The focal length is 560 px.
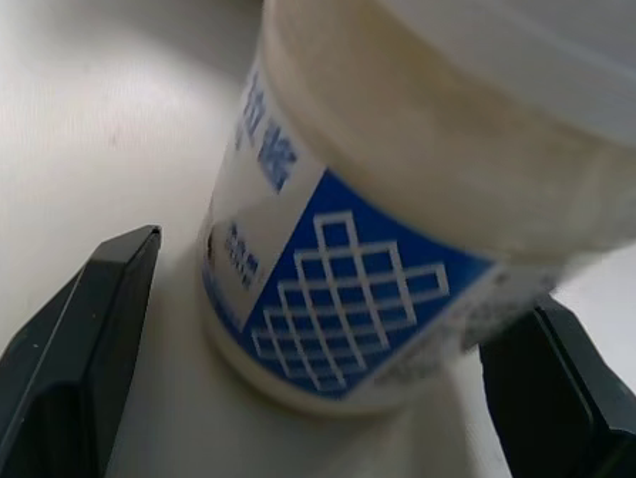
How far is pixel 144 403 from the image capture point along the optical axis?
9.1 cm

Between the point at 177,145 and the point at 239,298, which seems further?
the point at 177,145

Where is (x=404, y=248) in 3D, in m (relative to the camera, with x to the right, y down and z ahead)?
(0.009, 0.001, 0.062)

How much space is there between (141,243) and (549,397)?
64 millimetres

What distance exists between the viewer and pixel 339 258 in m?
0.066

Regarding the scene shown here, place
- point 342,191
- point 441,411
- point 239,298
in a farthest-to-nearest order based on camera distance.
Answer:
point 441,411 → point 239,298 → point 342,191

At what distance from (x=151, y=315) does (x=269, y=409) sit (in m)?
0.027

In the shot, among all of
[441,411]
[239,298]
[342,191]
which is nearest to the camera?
[342,191]

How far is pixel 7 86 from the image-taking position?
119 mm

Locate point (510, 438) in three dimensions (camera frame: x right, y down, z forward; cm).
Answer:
(2.9, 3.1, 8.8)

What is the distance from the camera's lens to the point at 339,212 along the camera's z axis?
0.063 meters

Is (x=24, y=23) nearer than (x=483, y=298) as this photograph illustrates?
No

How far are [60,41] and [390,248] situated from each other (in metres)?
0.108

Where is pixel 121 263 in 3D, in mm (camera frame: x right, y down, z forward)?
(-28, 4, 80)

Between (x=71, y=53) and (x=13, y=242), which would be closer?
(x=13, y=242)

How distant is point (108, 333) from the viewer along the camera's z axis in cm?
7.1

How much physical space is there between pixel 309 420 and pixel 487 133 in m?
0.063

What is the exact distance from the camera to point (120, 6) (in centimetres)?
14.1

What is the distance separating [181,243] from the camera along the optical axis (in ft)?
0.366

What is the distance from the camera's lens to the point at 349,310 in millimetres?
71

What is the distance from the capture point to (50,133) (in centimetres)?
11.7
